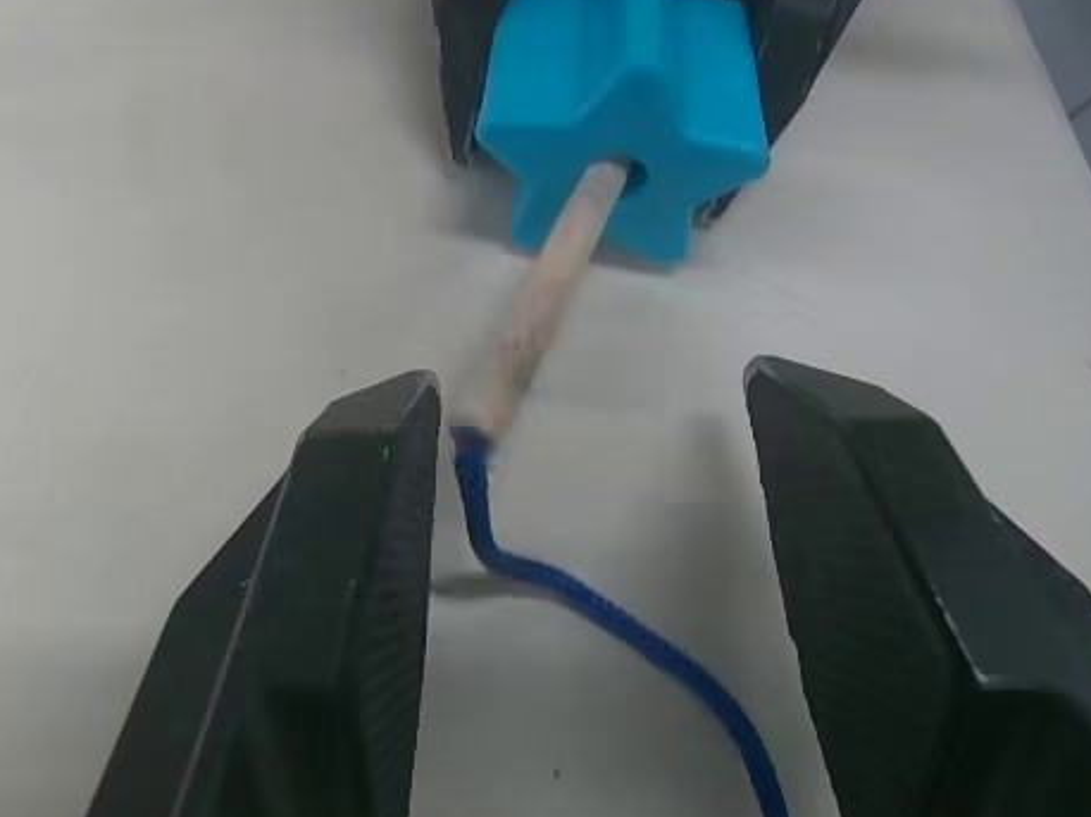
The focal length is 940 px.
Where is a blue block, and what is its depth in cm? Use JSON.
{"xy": [615, 63], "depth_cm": 10.4}
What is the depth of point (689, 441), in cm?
11.3
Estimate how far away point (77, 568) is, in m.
0.10
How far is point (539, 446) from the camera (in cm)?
11.0
